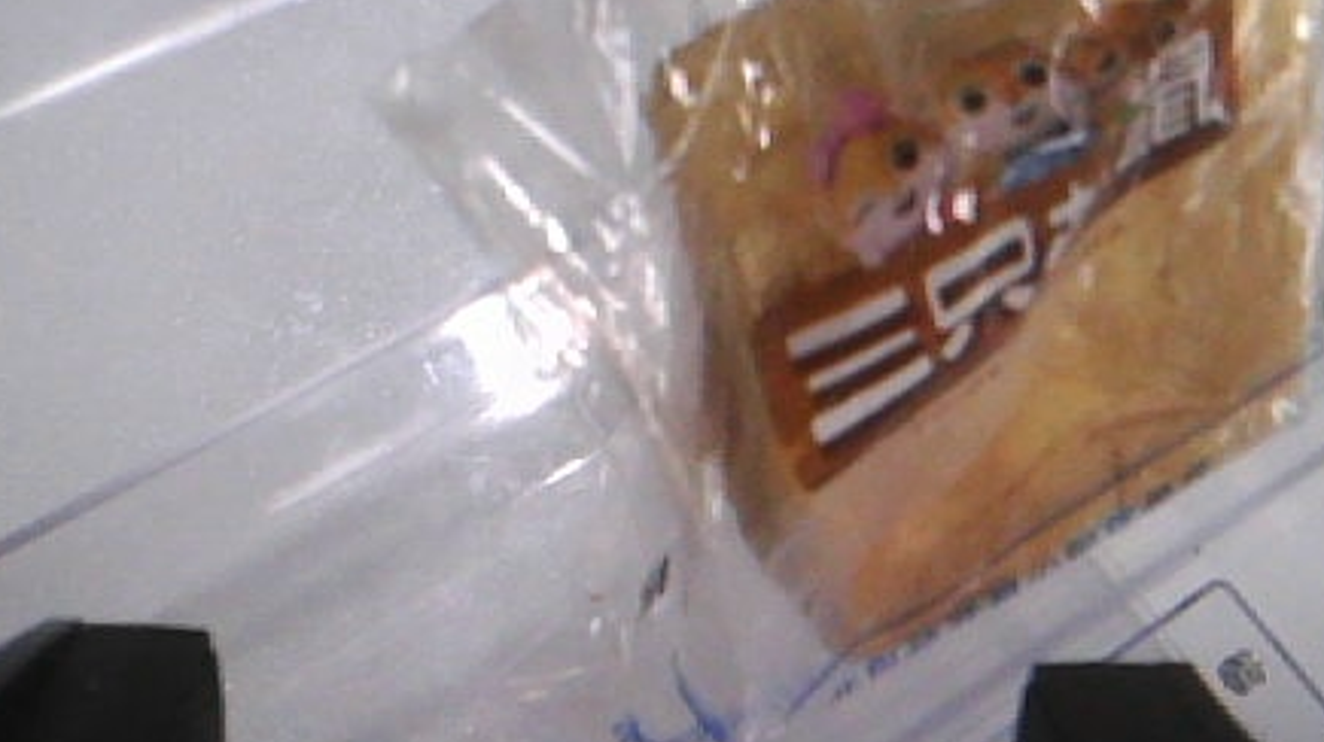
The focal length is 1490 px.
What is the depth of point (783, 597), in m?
0.172
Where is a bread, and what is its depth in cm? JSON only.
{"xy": [993, 311], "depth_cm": 15.1}
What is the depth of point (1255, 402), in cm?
19.6
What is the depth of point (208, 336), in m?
0.331
